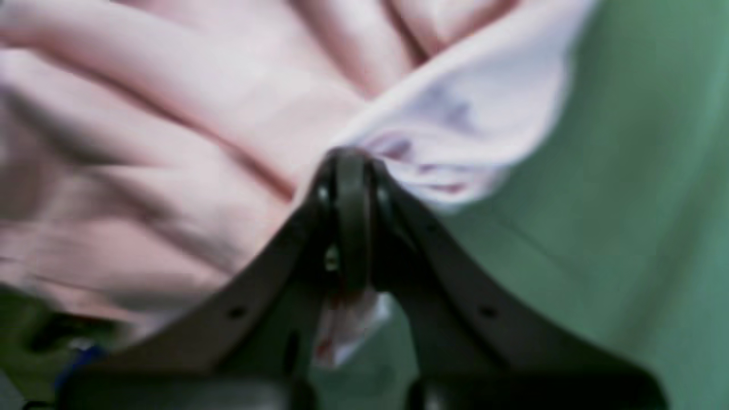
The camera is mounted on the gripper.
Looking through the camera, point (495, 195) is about 6 inches away.
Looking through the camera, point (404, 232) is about 3 inches away.
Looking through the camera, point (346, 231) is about 4 inches away.
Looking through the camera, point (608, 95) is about 6 inches away.
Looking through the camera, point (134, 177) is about 6 inches away.
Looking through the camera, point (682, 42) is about 6 inches away.
